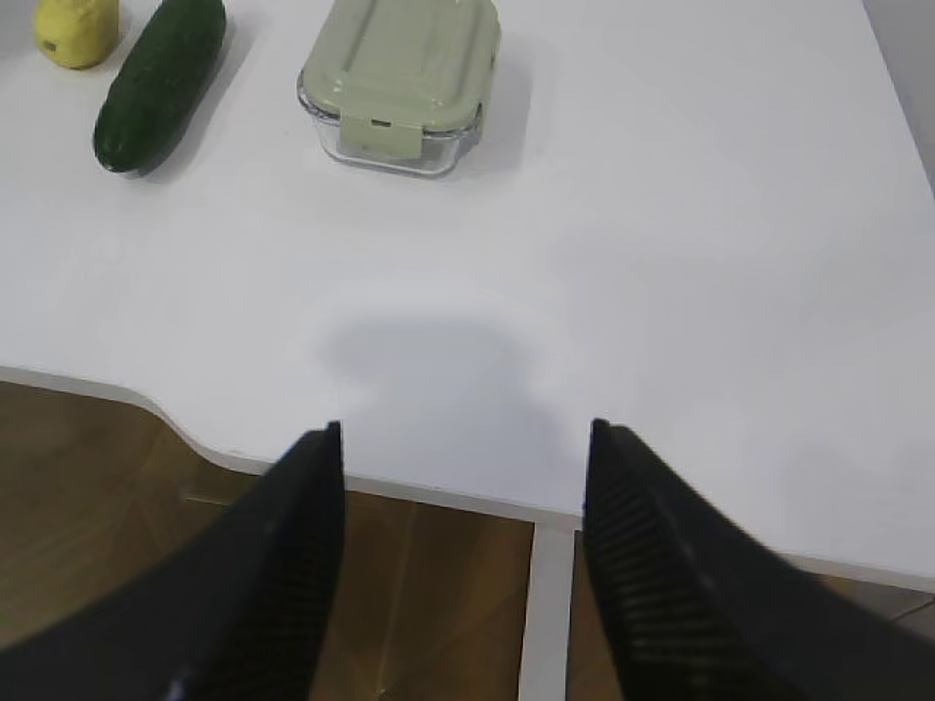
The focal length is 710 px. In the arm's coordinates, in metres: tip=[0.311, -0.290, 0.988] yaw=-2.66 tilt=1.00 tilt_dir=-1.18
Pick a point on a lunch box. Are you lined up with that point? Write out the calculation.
Lunch box: at (402, 81)
Where the gripper would land, going straight down: (391, 655)
Error right in the image ≈ -0.008 m
Error up in the image ≈ 0.291 m
Image right, in the arm's axes = (cos(yaw), sin(yaw)) = (cos(-2.66), sin(-2.66)) = (-0.886, -0.463)
Image up, in the arm's axes = (-sin(yaw), cos(yaw)) = (0.463, -0.886)
Move = error right × image right + error up × image up = -0.008 × (-0.886, -0.463) + 0.291 × (0.463, -0.886) = (0.142, -0.254) m
Goal = tip + move = (0.311, -0.290) + (0.142, -0.254) = (0.453, -0.544) m
Distance to move = √(0.142² + (-0.254)²) = 0.291 m
Lined up (within 0.02 m)? 0.291 ≥ 0.02, so no
